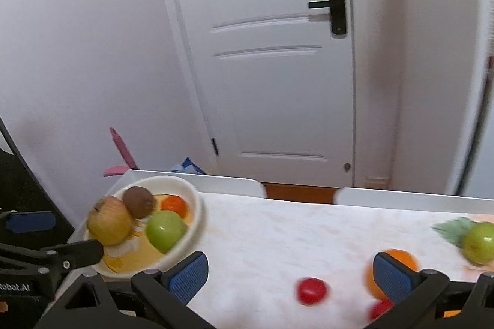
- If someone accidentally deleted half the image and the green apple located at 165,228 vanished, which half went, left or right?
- Left.
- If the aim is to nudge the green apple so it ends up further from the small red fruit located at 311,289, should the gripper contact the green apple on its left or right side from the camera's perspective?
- Right.
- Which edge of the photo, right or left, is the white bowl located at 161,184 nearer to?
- Left.
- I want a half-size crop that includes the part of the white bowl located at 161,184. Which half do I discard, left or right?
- Right.
